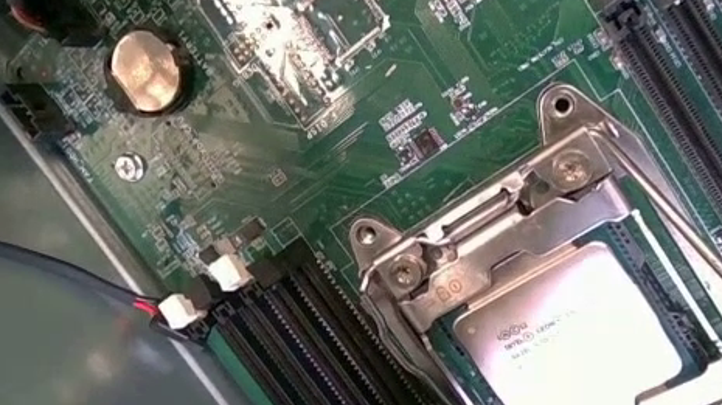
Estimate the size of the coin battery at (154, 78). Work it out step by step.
Actual size ≈ 2.0 cm
Endpoints: (125, 36), (171, 102)
Apparent size = √((171 - 125)² + (102 - 36)²) = 80 px
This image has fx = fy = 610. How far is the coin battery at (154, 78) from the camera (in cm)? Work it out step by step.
Distance = focal length × actual size / apparent size = 610 × 2.0 / 80 = 15.2 cm
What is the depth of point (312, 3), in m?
0.143
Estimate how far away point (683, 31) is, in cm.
12.2
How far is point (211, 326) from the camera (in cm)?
16.7
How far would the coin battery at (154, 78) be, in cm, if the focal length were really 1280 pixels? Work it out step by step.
Distance = focal length × actual size / apparent size = 1280 × 2.0 / 80 = 32.0 cm
